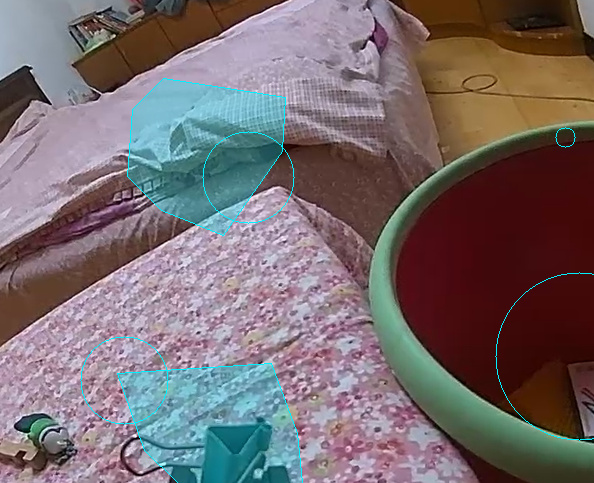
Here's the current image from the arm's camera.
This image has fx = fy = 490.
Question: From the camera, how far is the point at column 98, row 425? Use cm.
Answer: Approx. 27.0 centimeters.

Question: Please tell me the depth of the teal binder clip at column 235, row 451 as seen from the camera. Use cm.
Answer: Approx. 10.9 centimeters.

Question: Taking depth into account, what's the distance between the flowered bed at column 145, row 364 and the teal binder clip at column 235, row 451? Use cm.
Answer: Approx. 20.9 centimeters.

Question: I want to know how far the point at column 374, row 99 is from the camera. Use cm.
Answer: Approx. 73.2 centimeters.

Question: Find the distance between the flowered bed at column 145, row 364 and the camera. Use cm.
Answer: Approx. 29.7 centimeters.

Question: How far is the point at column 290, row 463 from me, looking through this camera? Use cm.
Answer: Approx. 19.8 centimeters.

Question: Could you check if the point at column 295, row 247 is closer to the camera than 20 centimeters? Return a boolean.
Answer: False

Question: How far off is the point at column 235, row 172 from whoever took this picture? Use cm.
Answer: Approx. 80.2 centimeters.

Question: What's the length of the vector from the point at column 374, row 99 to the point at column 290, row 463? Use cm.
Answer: Approx. 63.6 centimeters.

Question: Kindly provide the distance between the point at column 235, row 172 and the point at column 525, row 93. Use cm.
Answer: Approx. 147.0 centimeters.

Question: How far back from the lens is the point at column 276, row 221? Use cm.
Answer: Approx. 38.6 centimeters.

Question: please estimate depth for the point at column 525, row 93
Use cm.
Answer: Approx. 173.2 centimeters.

